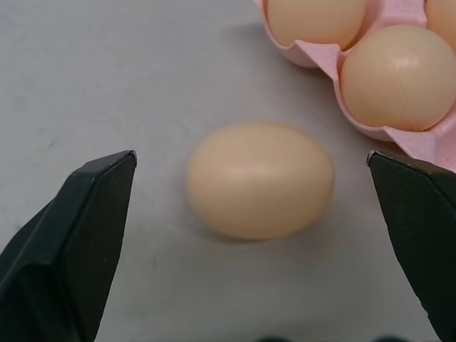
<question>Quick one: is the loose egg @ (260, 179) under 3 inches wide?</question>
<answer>yes</answer>
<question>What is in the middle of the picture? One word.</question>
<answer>Egg</answer>
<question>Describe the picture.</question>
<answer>A single egg lies on a pale grey surface between two dark gripper fingers, with more eggs in a pink holder at the top right.</answer>
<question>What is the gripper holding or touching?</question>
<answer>The gripper isn't holding or touching anything; its fingers are open.</answer>
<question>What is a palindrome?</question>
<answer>A palindrome is a word or phrase that reads the same forwards and backwards, such as "level".</answer>
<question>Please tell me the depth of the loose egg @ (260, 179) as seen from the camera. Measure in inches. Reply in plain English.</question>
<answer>The camera is 3.9 inches from the loose egg @ (260, 179).</answer>
